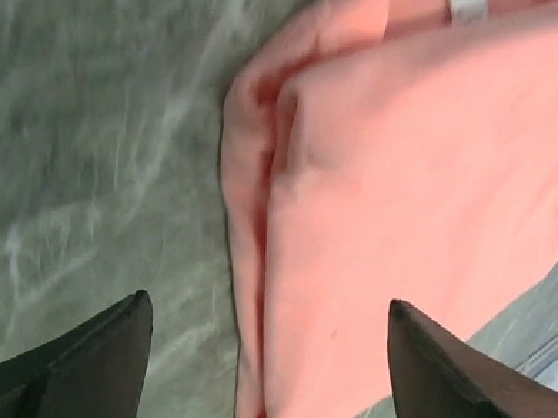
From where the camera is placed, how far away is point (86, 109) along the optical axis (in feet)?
0.524

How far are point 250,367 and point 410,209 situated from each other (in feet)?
0.334

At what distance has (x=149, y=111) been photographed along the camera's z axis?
0.173 m

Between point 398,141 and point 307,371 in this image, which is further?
point 307,371

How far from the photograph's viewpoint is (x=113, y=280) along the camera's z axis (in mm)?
195

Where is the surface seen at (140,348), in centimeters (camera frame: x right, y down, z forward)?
(-3.4, 3.5, 13.7)

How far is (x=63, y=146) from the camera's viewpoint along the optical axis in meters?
0.160

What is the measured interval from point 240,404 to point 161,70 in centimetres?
18.2

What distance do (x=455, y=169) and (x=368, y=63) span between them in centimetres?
8.4

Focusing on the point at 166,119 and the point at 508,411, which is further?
the point at 166,119

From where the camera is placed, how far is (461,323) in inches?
13.52

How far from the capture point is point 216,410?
0.914 feet

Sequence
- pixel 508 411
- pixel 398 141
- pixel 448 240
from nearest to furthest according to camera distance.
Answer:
pixel 508 411, pixel 398 141, pixel 448 240

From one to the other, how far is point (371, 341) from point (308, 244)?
3.64 inches

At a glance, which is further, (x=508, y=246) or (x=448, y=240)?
(x=508, y=246)

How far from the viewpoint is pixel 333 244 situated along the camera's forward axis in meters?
0.218

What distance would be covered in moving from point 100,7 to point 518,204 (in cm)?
24.5

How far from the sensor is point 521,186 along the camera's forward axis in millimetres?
297

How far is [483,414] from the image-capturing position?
75 millimetres

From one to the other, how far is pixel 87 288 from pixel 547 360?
0.766 m

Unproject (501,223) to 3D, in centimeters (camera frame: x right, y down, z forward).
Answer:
(12.3, 0.8, 30.7)

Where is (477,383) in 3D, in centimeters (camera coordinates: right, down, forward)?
(3.2, 2.8, 8.7)

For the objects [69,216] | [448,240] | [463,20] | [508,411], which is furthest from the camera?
[448,240]
